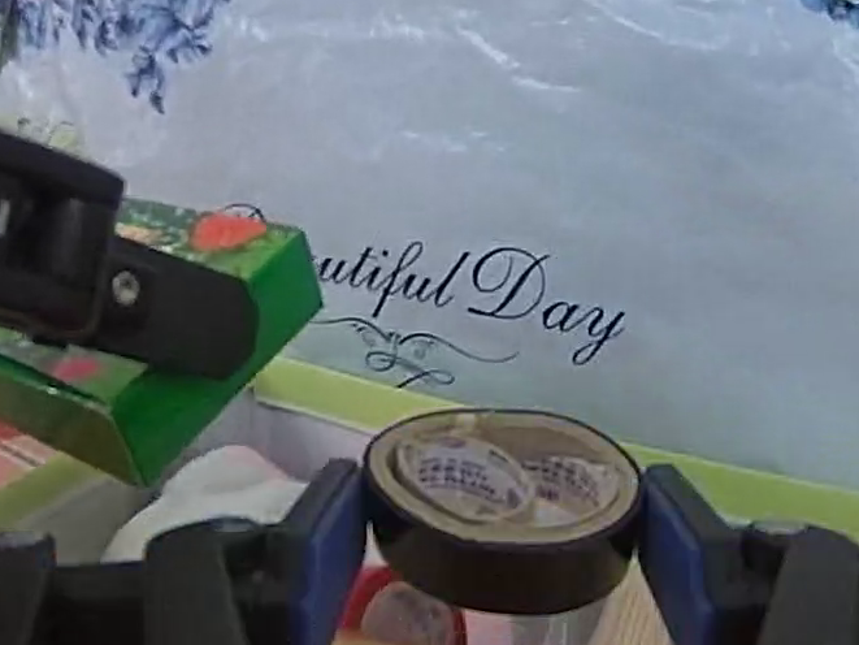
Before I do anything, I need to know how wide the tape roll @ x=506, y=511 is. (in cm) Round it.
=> 3 cm
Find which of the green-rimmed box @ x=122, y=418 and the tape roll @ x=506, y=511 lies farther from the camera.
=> the green-rimmed box
